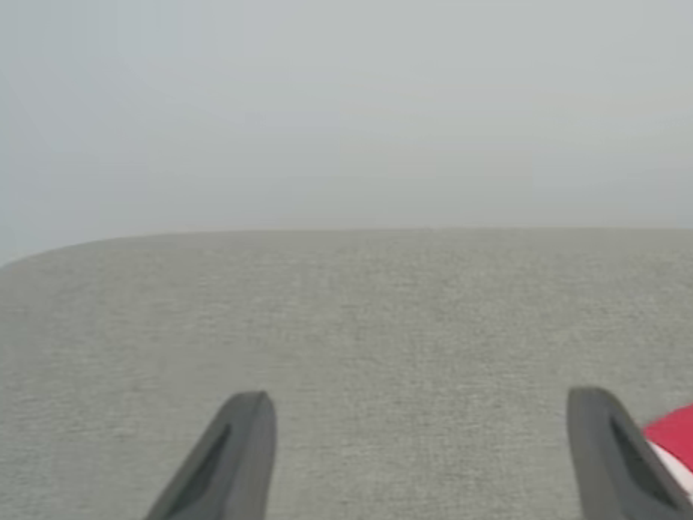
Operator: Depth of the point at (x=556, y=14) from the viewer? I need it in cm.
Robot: 47.2 cm
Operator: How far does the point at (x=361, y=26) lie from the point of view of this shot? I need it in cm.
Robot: 48.1 cm
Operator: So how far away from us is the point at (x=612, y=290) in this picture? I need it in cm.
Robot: 38.6 cm
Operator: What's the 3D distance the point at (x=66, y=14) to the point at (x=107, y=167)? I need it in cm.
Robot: 11.1 cm
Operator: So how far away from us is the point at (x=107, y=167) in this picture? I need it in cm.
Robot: 55.5 cm
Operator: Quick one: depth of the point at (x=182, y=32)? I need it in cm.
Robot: 48.8 cm
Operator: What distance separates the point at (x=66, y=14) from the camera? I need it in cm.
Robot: 48.6 cm
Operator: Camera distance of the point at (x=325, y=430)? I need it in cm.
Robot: 32.5 cm
